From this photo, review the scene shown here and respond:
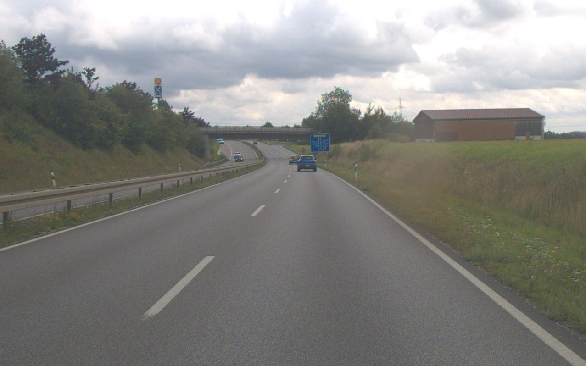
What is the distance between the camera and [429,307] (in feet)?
24.8

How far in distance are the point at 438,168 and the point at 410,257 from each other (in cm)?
2745

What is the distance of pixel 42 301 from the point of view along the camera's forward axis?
8.14m

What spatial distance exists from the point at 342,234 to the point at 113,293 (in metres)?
6.72

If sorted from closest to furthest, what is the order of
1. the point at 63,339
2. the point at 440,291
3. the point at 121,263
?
1. the point at 63,339
2. the point at 440,291
3. the point at 121,263

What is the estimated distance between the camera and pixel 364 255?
1158cm

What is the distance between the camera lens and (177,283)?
9.06 m

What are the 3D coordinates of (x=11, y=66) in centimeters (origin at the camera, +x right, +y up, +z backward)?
(-2480, 980, -6660)

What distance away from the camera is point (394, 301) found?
7918 mm

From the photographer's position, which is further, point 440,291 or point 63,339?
point 440,291

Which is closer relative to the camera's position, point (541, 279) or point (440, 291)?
point (440, 291)

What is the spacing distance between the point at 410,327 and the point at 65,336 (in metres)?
2.99

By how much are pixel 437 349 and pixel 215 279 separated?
412cm

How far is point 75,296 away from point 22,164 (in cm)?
4996

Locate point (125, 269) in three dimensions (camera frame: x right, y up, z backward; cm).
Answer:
(-227, -112, -1031)

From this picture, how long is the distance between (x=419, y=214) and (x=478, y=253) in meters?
7.68

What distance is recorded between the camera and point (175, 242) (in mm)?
13435

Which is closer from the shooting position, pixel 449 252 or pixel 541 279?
pixel 541 279

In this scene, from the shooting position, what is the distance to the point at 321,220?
57.8 feet

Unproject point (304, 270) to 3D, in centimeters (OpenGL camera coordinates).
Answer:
(16, -112, -997)

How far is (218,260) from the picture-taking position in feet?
36.2

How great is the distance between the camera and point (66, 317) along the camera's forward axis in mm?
7220

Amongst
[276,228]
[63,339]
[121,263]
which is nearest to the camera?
[63,339]
